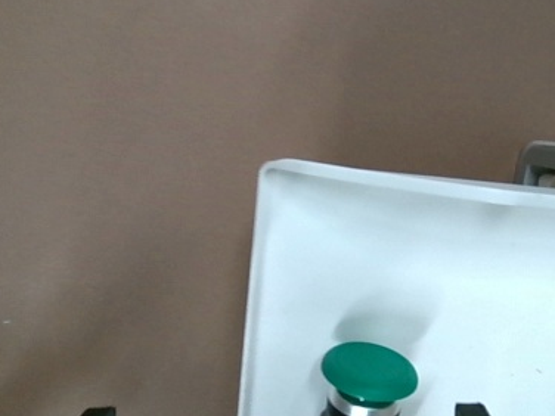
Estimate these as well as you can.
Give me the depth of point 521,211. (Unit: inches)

I'd estimate 9.3 in.

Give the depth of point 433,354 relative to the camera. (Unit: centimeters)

24.7 cm from the camera.

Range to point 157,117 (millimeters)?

299 mm.

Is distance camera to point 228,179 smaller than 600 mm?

Yes

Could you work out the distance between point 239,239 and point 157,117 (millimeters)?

My estimate is 78 mm.

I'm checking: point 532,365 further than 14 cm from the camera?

Yes

